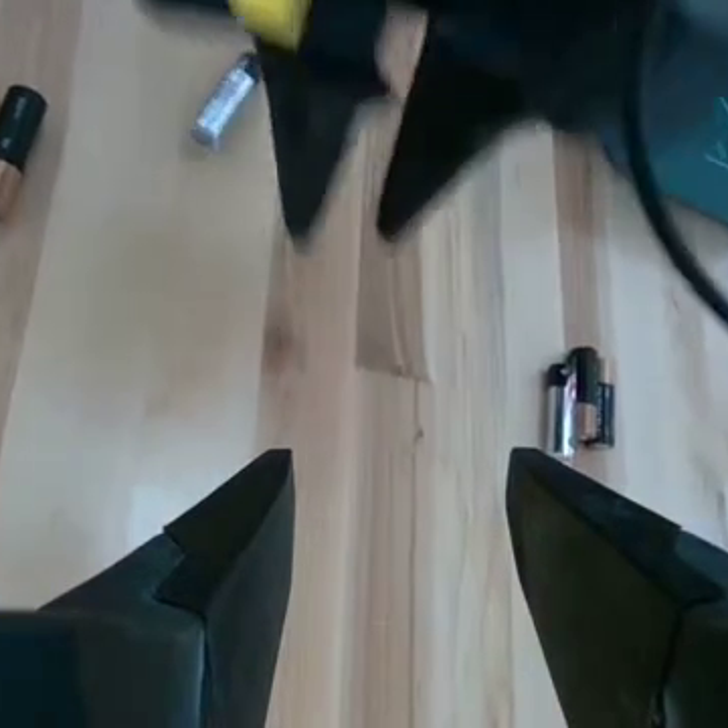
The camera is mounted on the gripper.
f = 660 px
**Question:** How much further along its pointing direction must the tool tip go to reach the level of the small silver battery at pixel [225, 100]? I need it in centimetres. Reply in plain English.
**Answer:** In the gripper's forward direction, the gap from the tips to the small silver battery at pixel [225, 100] measures 20 centimetres.

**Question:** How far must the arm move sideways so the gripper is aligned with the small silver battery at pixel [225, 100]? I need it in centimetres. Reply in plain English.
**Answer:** Measured left/right from the fingertips, the small silver battery at pixel [225, 100] sits 6 centimetres to the left.

